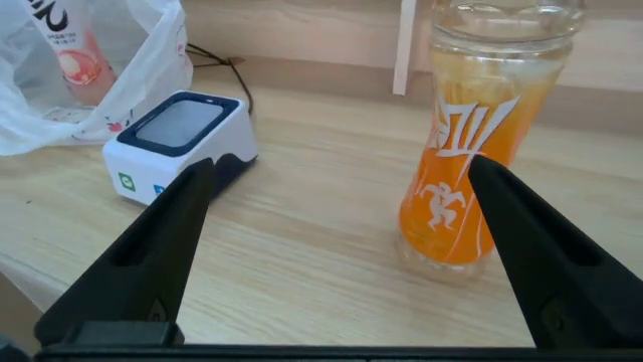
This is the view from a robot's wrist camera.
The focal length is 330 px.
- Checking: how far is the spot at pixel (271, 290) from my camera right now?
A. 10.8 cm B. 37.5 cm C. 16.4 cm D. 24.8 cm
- D
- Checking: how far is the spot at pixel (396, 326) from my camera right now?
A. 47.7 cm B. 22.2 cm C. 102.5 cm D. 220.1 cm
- B
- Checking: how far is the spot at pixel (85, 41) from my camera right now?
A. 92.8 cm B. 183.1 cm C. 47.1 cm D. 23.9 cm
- C
